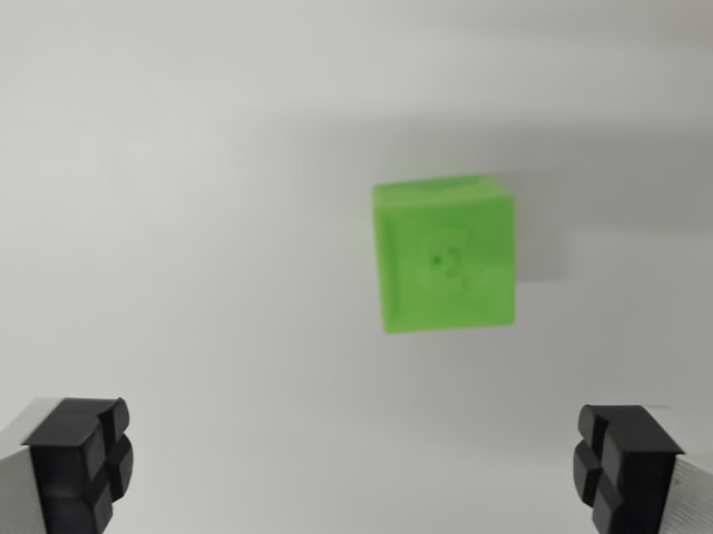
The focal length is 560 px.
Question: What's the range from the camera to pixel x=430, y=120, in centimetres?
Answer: 26.1 centimetres.

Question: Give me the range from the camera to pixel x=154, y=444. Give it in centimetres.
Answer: 30.6 centimetres.

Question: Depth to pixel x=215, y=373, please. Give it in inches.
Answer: 11.6 inches.

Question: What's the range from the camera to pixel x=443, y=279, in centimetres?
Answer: 23.0 centimetres.

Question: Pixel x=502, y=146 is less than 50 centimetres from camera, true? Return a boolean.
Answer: True

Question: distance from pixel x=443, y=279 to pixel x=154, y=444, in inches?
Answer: 7.4 inches.

